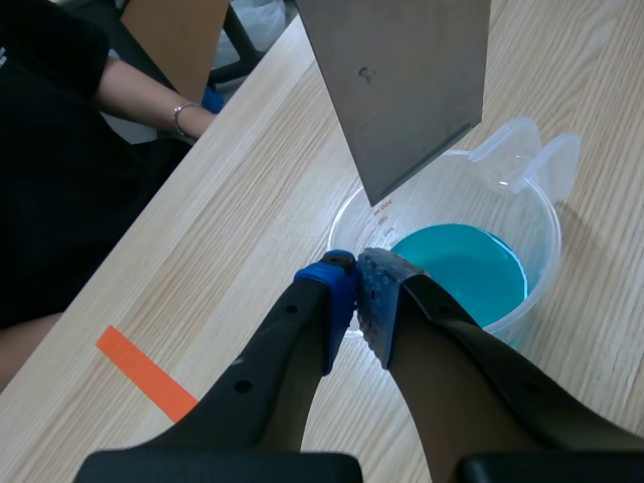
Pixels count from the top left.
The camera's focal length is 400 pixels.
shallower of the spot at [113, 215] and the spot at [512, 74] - the spot at [512, 74]
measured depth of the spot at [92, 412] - 296 mm
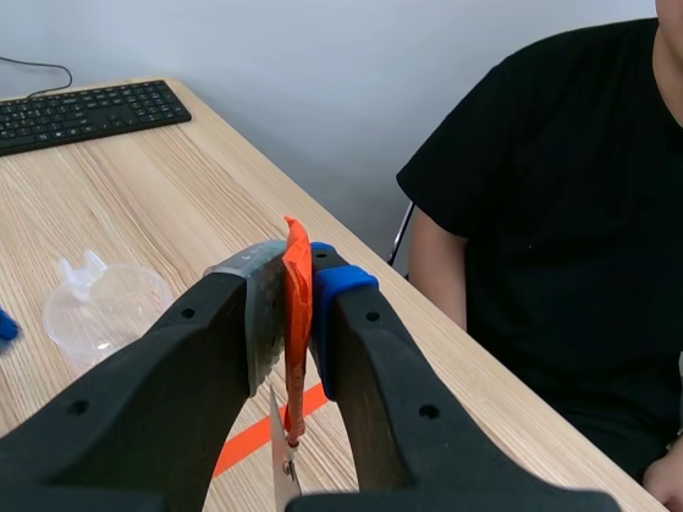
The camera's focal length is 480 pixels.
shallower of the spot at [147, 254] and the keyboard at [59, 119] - the spot at [147, 254]
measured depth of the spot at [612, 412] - 642 mm
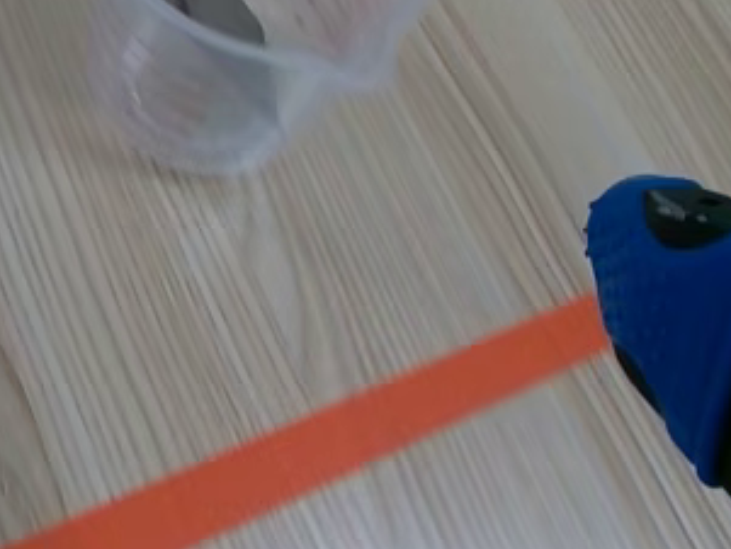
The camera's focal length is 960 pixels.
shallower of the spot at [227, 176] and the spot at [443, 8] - the spot at [227, 176]
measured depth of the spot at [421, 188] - 325 mm
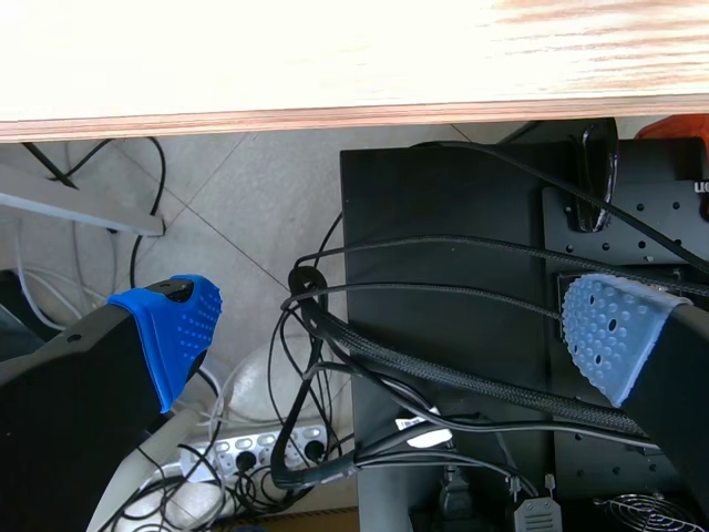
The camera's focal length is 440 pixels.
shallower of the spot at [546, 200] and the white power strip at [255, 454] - the spot at [546, 200]
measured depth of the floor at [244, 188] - 861 mm
